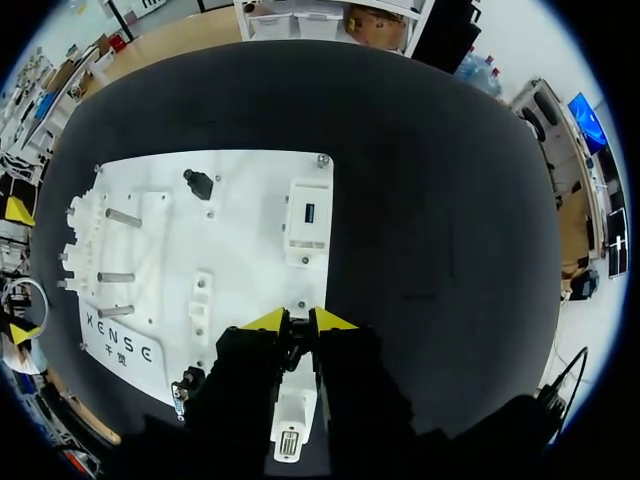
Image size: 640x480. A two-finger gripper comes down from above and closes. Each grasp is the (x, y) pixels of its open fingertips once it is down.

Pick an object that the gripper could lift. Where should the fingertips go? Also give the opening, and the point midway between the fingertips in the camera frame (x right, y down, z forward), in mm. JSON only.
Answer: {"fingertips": [[273, 217], [344, 224]], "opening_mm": 51, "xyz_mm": [0, -10, 149]}

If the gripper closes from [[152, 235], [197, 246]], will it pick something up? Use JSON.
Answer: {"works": false, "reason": "misses"}

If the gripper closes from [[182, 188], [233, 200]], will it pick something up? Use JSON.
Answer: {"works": true}

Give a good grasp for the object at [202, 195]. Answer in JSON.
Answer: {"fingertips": [[198, 216], [218, 166]]}

